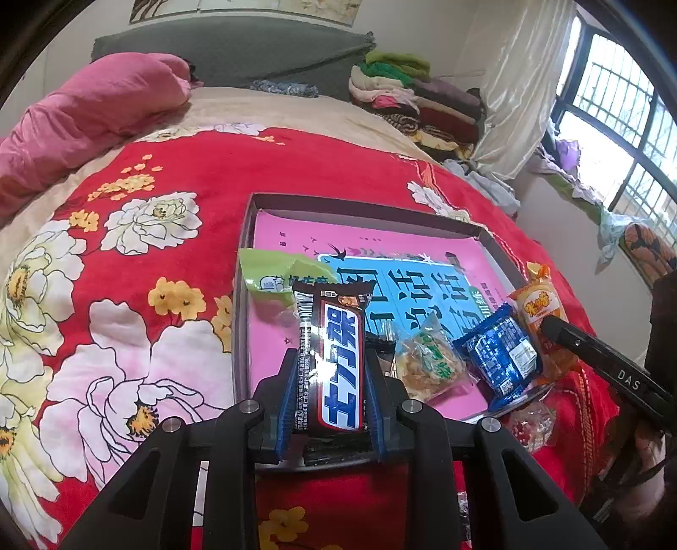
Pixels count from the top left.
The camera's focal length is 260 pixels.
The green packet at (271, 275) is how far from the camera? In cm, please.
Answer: I'd estimate 16.4 cm.
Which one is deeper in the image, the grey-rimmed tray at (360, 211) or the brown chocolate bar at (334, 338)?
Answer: The grey-rimmed tray is further.
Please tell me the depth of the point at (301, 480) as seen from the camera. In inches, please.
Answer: 4.2 in, roughly.
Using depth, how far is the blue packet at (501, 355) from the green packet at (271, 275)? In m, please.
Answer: They're about 0.178 m apart.
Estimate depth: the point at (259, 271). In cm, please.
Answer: About 16.2 cm.
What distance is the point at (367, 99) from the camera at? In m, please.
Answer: Around 1.339 m.
